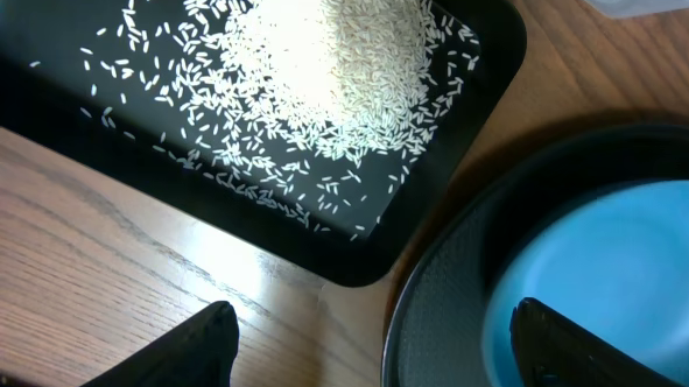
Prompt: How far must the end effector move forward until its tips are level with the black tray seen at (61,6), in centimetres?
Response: Roughly 15.8 cm ahead of the tips.

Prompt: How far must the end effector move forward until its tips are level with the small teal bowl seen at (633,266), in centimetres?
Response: Roughly 17.1 cm ahead of the tips.

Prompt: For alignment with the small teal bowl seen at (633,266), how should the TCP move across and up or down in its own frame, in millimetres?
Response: To center the small teal bowl seen at (633,266) on the tool axis, the gripper moves 206 mm right and 117 mm down.

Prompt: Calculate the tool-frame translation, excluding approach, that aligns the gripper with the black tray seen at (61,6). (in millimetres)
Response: The sideways and vertical offset from the gripper's axis to the black tray seen at (61,6) is 173 mm left and 70 mm up.

